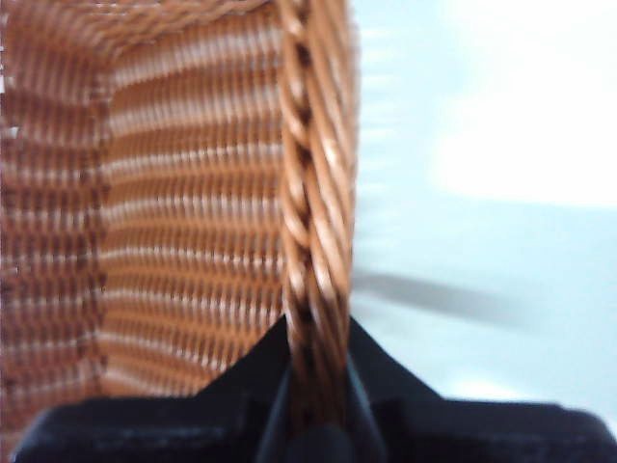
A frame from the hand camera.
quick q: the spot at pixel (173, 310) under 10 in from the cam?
Yes.

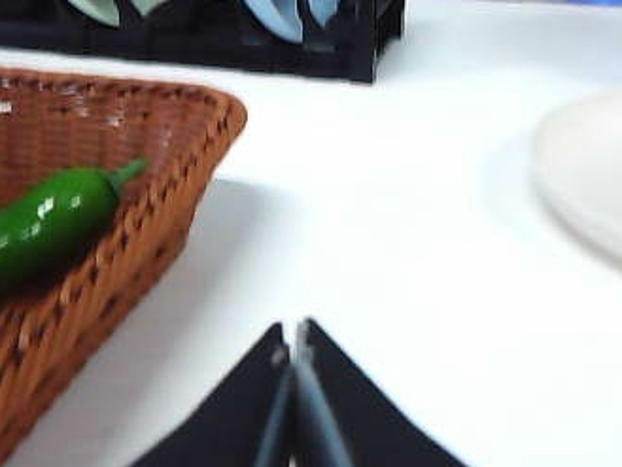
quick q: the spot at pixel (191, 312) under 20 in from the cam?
Yes.

